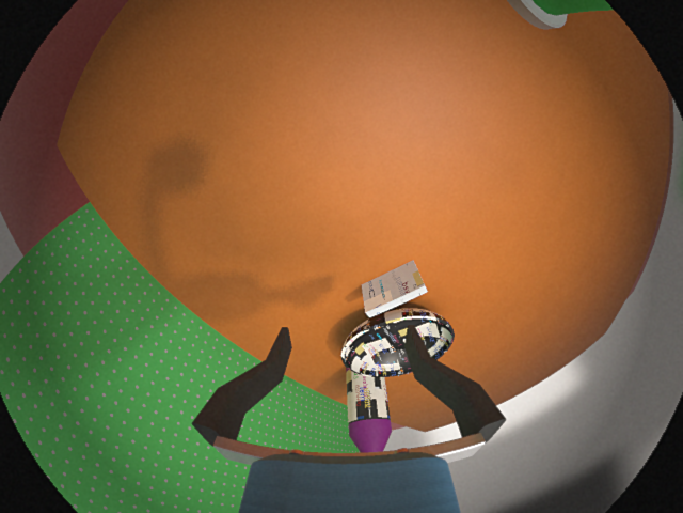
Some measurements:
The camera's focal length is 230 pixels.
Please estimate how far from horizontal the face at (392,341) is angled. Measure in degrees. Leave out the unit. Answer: 0
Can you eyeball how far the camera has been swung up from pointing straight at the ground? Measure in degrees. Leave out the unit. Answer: 35
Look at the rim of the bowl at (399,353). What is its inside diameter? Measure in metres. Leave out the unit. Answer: 0.144
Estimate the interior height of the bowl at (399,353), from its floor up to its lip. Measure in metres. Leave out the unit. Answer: 0.031
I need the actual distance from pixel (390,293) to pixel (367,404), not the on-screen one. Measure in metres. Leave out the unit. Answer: 0.186
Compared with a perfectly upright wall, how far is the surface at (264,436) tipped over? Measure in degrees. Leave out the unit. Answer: 0
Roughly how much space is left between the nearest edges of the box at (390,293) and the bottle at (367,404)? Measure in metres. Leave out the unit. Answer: 0.155
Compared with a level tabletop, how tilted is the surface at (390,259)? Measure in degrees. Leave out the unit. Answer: 0
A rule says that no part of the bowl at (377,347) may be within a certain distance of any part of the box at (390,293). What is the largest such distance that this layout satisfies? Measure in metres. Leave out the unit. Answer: 0.017
